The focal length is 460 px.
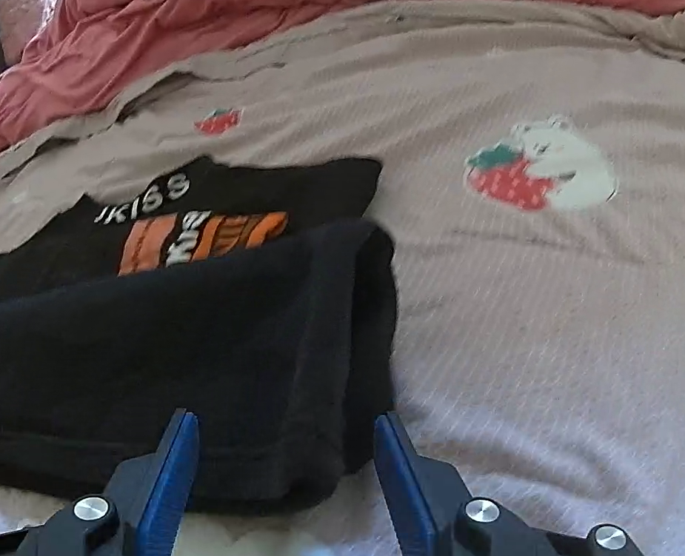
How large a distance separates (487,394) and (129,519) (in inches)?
5.42

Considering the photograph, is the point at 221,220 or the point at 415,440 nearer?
the point at 415,440

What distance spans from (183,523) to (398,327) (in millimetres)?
128

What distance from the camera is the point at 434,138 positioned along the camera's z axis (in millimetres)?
308

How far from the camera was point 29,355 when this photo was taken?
0.663 feet

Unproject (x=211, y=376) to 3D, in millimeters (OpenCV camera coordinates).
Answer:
(-55, 41, 181)

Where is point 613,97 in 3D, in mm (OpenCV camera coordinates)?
(213, -141, 286)

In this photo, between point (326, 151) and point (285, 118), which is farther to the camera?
point (285, 118)

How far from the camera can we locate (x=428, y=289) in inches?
8.50

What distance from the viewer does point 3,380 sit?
0.20 metres

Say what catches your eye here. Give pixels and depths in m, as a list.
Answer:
- black garment (142, 356): 0.191 m

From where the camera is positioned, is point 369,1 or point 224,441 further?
point 369,1

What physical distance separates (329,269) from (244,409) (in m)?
0.07

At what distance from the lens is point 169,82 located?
518mm

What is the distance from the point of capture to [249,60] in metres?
0.51

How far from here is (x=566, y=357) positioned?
0.555 feet

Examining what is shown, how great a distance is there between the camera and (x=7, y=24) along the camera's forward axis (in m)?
0.84

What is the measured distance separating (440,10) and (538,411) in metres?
0.43
